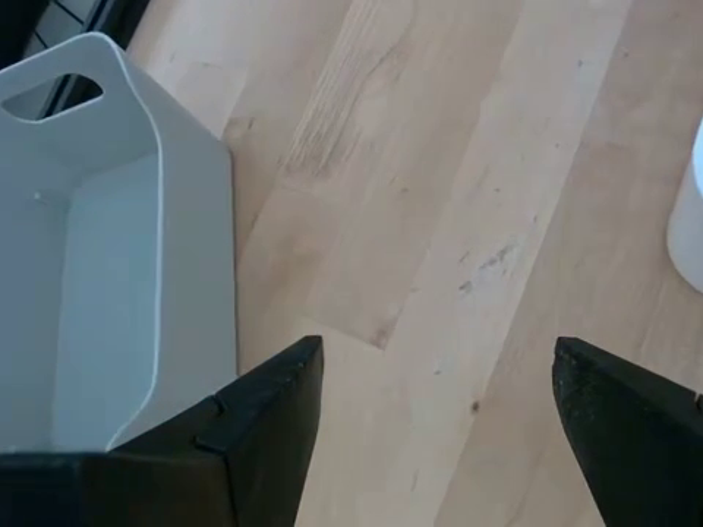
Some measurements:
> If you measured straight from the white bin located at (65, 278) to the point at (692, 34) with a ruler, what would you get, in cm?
36.1 cm
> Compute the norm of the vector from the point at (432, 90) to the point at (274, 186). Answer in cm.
9.7 cm
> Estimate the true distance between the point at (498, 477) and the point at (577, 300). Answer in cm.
7.6 cm
